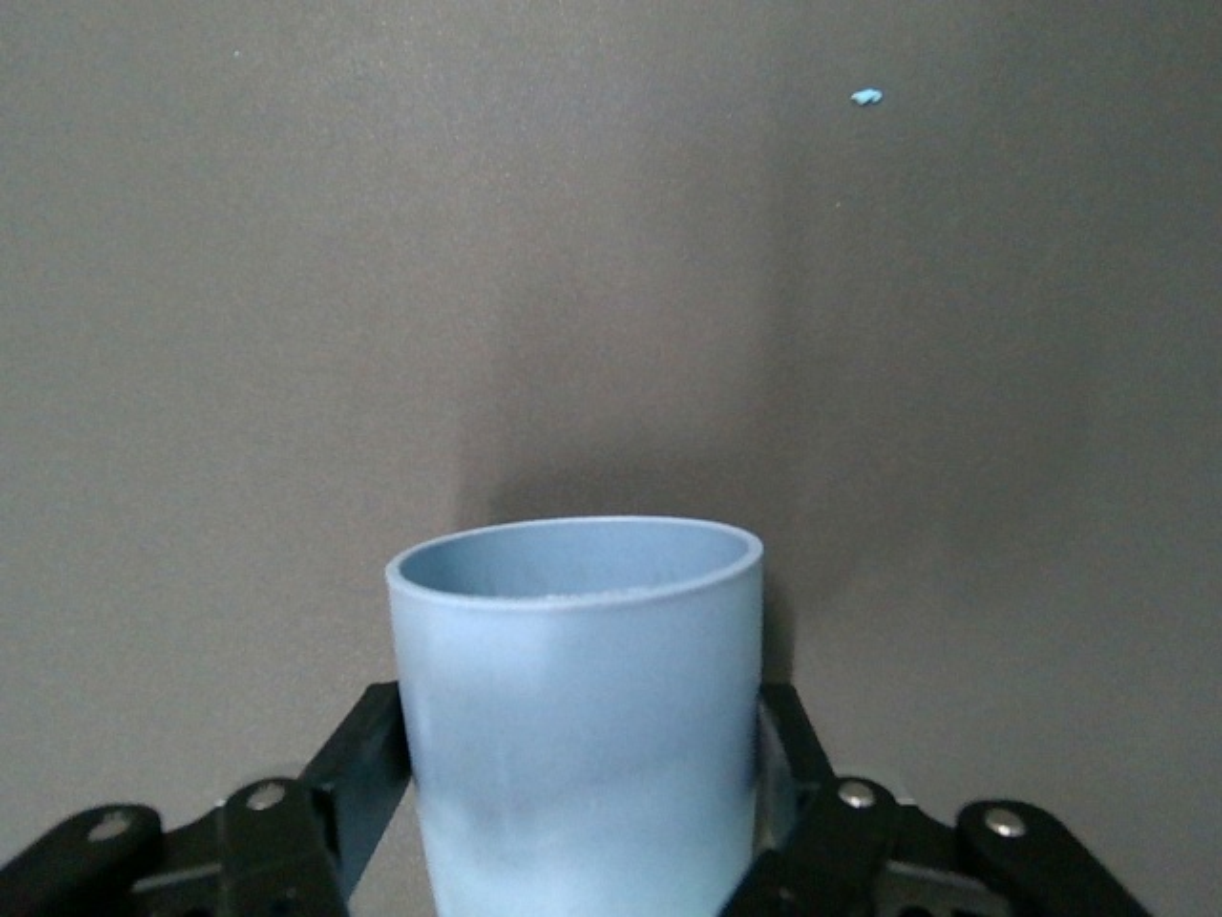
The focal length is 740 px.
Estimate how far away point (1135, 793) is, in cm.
19.0
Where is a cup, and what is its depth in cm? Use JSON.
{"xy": [579, 654], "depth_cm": 12.4}
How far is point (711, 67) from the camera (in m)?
0.192
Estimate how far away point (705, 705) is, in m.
0.135
